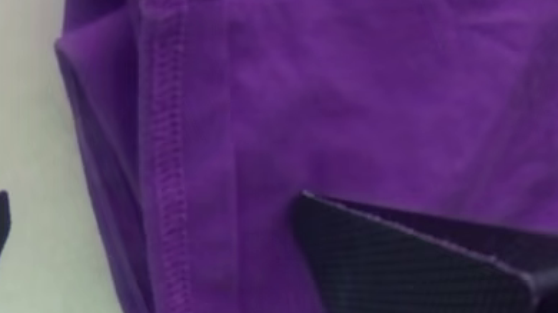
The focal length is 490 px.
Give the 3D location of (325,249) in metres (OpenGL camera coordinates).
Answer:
(0.010, -0.020, -0.104)

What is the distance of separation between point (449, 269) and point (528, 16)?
0.12 meters

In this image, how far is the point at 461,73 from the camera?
13.8 centimetres

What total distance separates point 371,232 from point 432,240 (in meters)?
0.02

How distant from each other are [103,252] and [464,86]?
0.12m

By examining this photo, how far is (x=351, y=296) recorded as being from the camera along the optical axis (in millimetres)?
95

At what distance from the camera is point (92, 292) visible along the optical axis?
151mm

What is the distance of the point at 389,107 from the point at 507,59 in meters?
0.05

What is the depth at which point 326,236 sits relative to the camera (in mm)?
103

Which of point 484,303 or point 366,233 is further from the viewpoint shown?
point 366,233

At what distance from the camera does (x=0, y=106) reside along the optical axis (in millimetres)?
127

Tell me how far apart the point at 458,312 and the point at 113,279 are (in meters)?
0.12

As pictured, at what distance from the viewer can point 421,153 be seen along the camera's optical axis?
0.13m

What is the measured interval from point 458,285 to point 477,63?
9.3cm

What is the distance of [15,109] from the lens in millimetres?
129

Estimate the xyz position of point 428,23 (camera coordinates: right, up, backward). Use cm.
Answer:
(4.3, 3.5, -13.2)

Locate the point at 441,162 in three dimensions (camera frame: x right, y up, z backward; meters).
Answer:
(0.047, -0.003, -0.138)

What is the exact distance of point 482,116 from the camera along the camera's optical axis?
0.14 meters

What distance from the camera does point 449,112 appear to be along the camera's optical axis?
0.14 m

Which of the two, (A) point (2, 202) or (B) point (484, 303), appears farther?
(A) point (2, 202)
